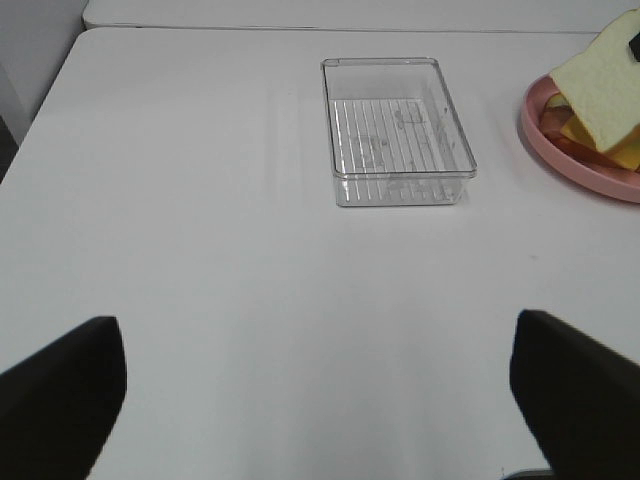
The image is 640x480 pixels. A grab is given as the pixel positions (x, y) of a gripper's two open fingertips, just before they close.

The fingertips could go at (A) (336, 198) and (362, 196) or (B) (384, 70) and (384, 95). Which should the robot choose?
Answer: B

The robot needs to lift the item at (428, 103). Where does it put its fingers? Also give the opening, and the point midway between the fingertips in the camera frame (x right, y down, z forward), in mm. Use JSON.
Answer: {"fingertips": [[420, 126], [468, 131]], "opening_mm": 51, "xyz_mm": [136, -95, 531]}

